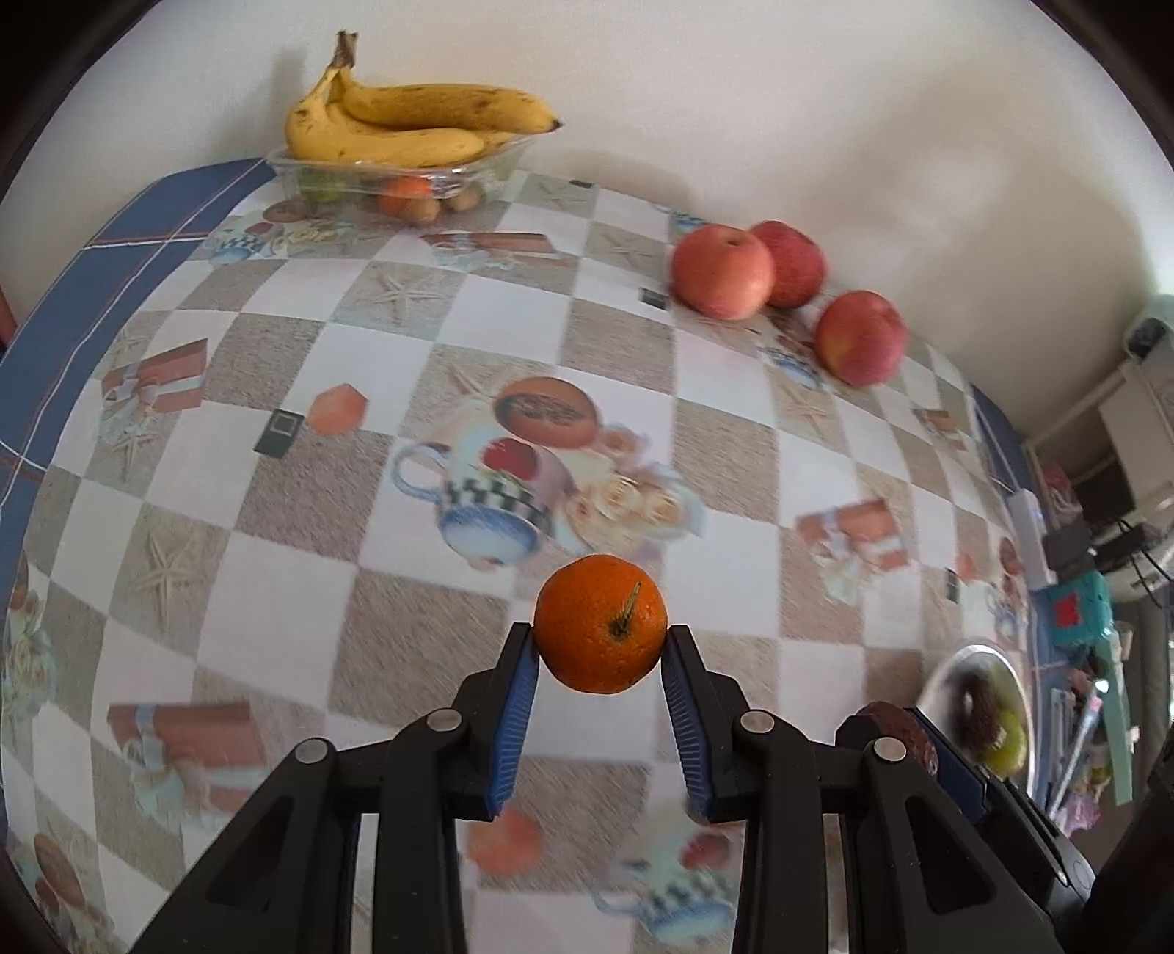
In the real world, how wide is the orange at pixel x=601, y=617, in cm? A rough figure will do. 3
